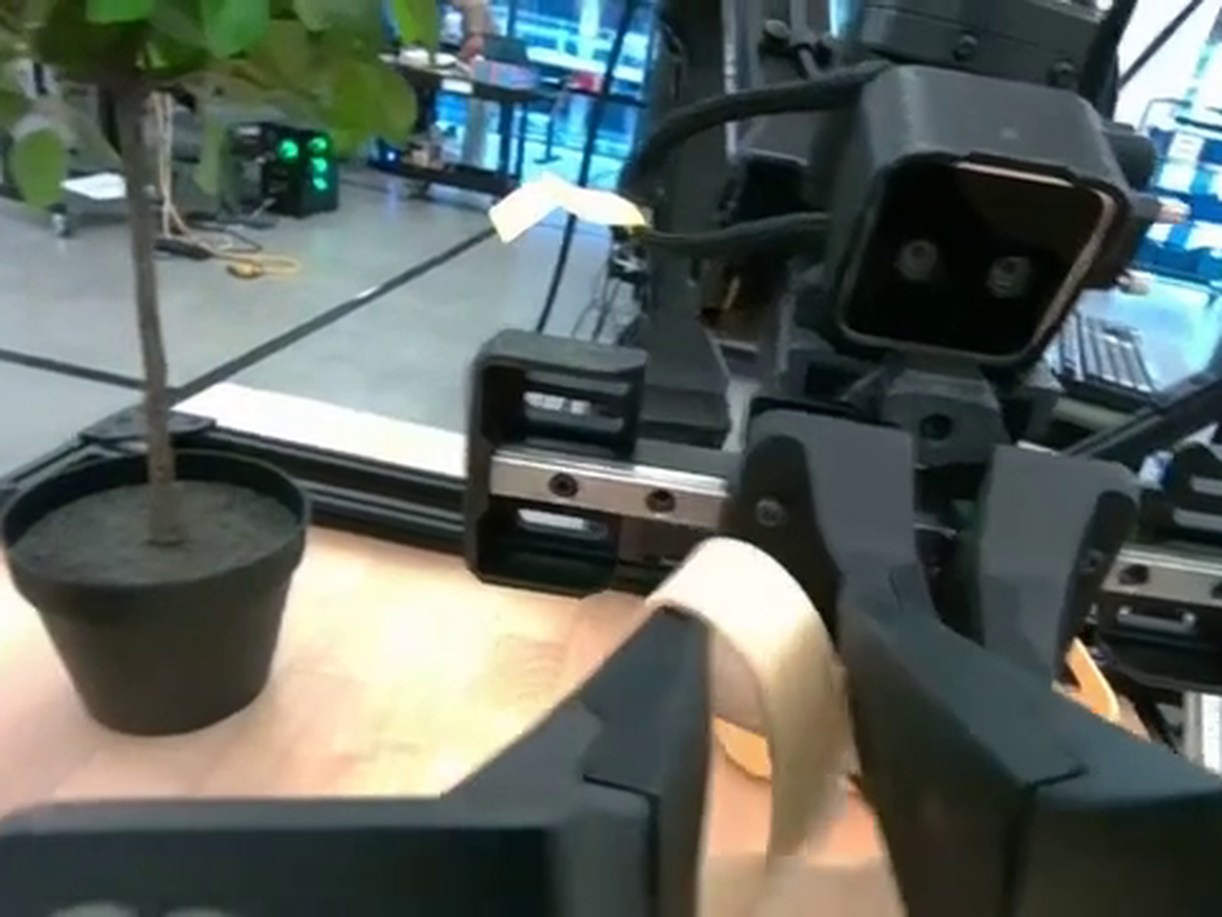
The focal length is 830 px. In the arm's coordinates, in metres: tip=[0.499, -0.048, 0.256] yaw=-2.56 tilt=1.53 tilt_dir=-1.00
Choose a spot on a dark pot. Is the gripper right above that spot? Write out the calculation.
Dark pot: at (161, 635)
Spot straight below the gripper: (767, 610)
Offset right in the picture ≈ -0.202 m
Offset up in the picture ≈ 0.197 m (measured parallel to the ground, though from here the point appears below the landing spot)
Picture right, in the arm's axes = (cos(yaw), sin(yaw)) = (cos(-2.56), sin(-2.56)) = (-0.836, -0.549)
Picture up, in the arm's axes = (-sin(yaw), cos(yaw)) = (0.549, -0.836)
Move = offset right × picture right + offset up × picture up = -0.202 × (-0.836, -0.549) + 0.197 × (0.549, -0.836) = (0.277, -0.054) m
Goal = tip + move = (0.499, -0.048) + (0.277, -0.054) = (0.776, -0.102) m
Length of the move = √(0.277² + (-0.054)²) = 0.282 m
Lined up (within 0.02 m)? 0.282 ≥ 0.02, so no
